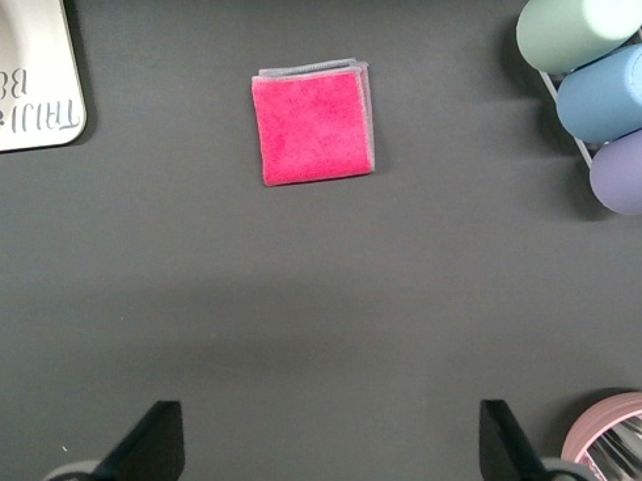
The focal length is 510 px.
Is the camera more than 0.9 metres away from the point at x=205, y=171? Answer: No.
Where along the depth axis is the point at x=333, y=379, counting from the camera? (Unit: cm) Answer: 61 centimetres.
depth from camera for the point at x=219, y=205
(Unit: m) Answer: 0.58 metres.
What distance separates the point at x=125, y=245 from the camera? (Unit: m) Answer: 0.61 metres.
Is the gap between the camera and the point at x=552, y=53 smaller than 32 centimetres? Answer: No.
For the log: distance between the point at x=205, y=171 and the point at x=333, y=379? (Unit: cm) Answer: 29 centimetres.
